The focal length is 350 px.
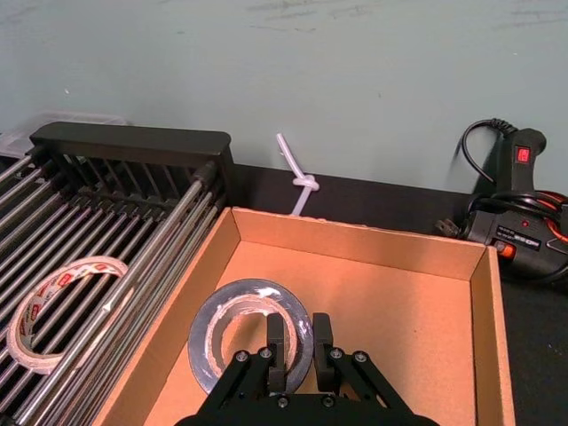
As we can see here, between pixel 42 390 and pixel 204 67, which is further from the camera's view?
pixel 204 67

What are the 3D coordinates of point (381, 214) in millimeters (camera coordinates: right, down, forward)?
(90, -4, 331)

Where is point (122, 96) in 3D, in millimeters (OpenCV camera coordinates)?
(-193, -144, 410)

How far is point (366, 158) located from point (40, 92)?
0.43 m

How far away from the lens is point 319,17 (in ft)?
0.91

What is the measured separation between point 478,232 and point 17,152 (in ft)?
1.61

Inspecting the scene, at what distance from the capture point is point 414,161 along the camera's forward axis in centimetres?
33.8

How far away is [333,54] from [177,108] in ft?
0.62

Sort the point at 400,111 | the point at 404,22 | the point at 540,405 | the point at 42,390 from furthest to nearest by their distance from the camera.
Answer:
the point at 400,111 > the point at 404,22 > the point at 540,405 > the point at 42,390

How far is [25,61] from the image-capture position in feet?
1.41

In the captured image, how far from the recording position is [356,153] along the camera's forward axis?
1.157 ft

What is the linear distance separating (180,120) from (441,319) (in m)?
0.34

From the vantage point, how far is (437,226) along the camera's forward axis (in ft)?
0.97

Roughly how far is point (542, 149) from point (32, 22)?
524 millimetres

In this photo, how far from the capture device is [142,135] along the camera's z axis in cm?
31.2

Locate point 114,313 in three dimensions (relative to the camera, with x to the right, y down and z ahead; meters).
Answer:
(-0.100, 0.056, 0.202)

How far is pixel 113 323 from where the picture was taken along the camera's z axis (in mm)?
202

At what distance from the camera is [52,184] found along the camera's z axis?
0.36 meters

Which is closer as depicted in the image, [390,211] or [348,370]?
[348,370]

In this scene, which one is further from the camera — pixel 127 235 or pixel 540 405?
pixel 127 235

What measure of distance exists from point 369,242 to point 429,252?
0.04 meters

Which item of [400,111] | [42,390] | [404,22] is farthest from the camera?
[400,111]

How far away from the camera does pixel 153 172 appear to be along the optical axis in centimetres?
32.3
